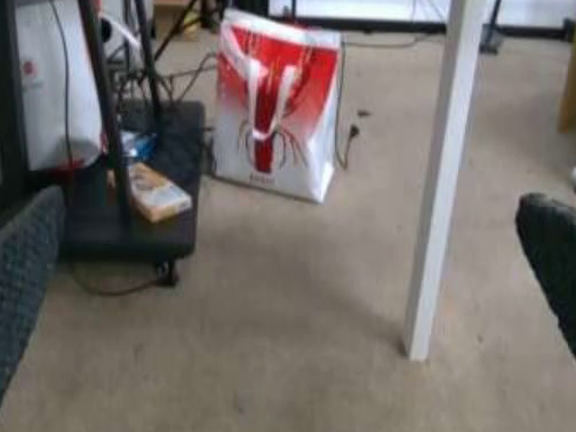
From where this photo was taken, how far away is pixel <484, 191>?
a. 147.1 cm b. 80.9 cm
a. 147.1 cm
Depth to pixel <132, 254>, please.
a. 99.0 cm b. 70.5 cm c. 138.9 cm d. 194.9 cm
a. 99.0 cm
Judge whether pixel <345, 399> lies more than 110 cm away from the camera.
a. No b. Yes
a. No
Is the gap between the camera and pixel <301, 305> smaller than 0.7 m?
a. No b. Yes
a. No
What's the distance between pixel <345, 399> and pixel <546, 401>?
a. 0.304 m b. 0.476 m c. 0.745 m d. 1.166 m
a. 0.304 m
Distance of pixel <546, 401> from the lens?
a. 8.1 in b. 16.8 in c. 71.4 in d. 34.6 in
d. 34.6 in
